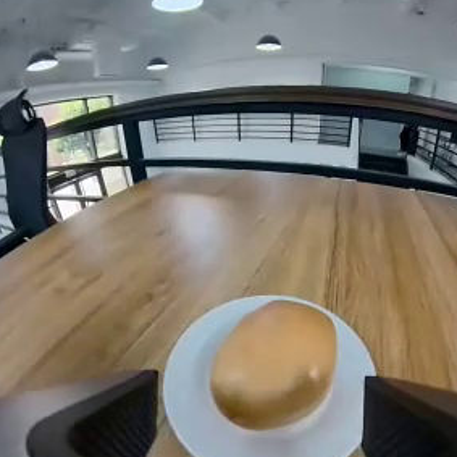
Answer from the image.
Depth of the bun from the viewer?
Somewhere near 12.4 cm.
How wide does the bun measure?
Somewhere near 6.6 cm.
